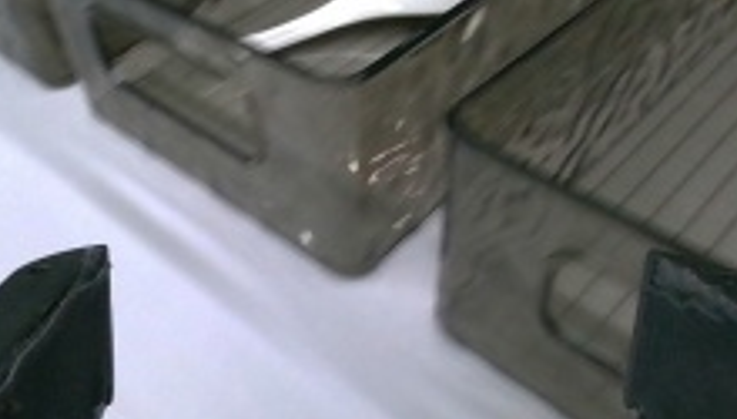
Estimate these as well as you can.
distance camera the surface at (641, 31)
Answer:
The surface at (641, 31) sits about 24.5 cm away.
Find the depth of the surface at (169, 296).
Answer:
Close to 22.9 cm.
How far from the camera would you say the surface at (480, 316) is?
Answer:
Estimated at 20.1 cm.
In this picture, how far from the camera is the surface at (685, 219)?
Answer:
The surface at (685, 219) sits about 24.6 cm away.
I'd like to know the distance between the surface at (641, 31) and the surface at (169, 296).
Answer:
My estimate is 17.4 cm.
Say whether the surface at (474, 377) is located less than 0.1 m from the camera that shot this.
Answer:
no
